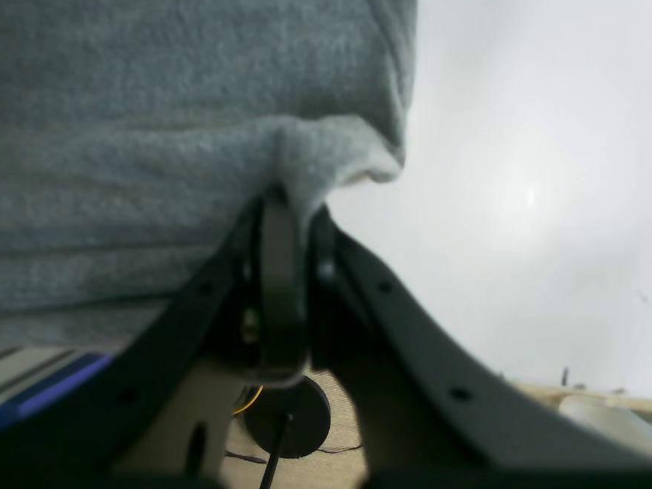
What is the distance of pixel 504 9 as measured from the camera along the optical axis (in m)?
0.173

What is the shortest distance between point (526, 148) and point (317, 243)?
12.5cm

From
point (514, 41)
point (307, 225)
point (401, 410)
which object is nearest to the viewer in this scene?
point (401, 410)

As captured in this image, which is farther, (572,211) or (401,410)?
(572,211)

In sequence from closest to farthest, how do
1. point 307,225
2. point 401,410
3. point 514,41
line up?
point 401,410, point 307,225, point 514,41

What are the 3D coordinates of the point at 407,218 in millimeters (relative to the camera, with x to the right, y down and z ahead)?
(36, -11, 184)

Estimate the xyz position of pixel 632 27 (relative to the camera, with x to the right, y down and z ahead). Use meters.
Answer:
(0.122, -0.087, 0.172)

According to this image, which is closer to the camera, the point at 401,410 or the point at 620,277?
the point at 401,410

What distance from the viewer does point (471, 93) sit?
177 mm

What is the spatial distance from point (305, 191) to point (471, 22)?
120 mm

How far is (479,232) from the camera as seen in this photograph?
0.184 meters

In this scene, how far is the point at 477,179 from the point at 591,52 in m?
0.066

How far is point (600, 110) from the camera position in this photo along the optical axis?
0.176 meters

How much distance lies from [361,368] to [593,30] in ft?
0.573

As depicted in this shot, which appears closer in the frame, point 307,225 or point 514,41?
point 307,225

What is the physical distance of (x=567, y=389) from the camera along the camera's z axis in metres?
0.191

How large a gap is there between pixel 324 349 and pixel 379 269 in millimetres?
24

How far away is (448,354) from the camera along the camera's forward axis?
67mm

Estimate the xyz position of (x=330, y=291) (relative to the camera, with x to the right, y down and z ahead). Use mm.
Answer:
(1, 10, 92)

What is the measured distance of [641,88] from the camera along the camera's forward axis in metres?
0.174

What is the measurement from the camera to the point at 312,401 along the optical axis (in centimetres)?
98.1

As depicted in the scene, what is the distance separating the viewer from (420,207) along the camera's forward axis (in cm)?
18.3

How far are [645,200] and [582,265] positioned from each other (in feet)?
0.118
